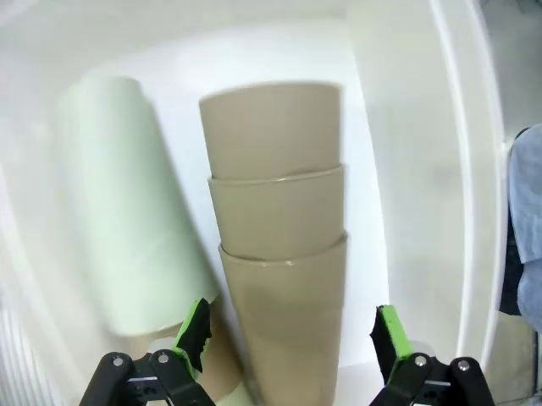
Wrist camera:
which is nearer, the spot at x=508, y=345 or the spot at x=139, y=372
The spot at x=139, y=372
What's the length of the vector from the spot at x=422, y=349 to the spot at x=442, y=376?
0.6 inches
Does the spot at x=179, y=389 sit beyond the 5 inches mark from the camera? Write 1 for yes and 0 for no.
0
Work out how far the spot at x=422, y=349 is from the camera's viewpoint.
3.5 inches
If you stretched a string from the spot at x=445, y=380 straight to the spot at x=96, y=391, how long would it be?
4.2 inches
